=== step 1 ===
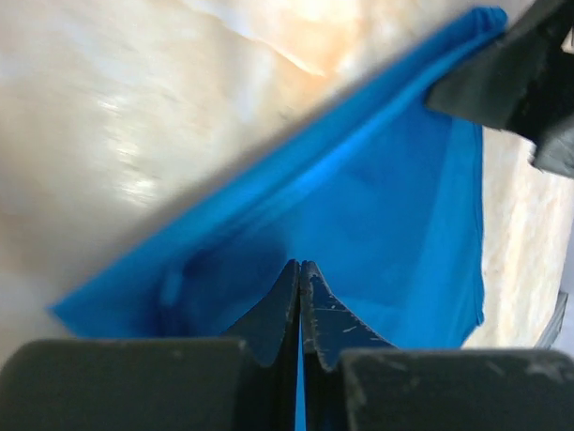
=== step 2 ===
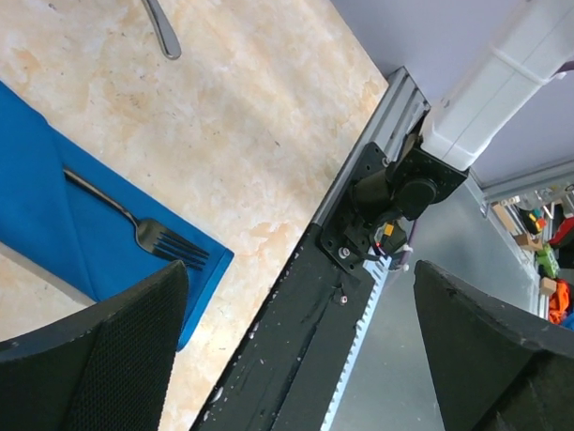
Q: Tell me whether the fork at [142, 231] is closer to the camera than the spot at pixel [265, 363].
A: Yes
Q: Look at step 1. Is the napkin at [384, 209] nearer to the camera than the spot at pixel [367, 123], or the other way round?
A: spot at pixel [367, 123]
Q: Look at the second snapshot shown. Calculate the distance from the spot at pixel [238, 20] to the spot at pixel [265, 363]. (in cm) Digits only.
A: 37.4
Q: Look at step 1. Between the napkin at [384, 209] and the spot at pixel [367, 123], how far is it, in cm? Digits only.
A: 4.8
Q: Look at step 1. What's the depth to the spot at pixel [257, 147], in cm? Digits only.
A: 13.8
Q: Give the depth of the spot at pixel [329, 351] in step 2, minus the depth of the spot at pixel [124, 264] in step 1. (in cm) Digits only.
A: 30.9
